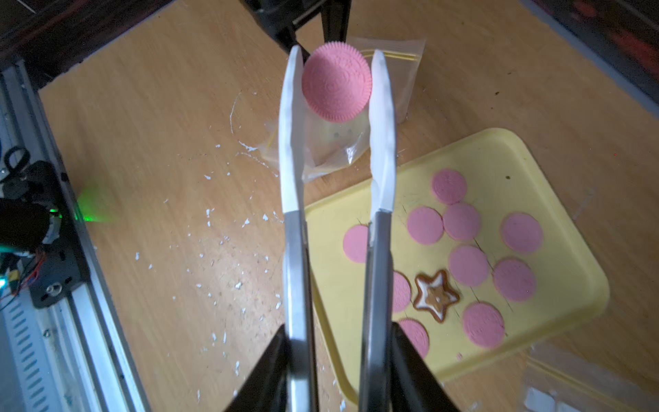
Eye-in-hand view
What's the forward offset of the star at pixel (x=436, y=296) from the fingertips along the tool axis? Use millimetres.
about 130 millimetres
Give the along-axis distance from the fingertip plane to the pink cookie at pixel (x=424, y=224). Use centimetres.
about 18.0 centimetres
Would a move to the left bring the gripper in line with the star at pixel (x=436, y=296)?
no
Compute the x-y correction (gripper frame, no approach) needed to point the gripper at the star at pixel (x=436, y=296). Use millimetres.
right 115 millimetres and down 118 millimetres
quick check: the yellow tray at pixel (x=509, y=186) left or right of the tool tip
right
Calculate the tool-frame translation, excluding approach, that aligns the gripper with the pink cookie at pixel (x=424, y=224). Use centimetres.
right 10.9 centimetres and down 5.8 centimetres
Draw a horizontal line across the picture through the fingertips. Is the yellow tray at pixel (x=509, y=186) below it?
no
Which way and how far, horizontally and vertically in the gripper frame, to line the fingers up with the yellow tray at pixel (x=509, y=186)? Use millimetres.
right 213 millimetres and down 21 millimetres
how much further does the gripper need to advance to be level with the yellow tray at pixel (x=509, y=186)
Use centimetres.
about 20.1 centimetres
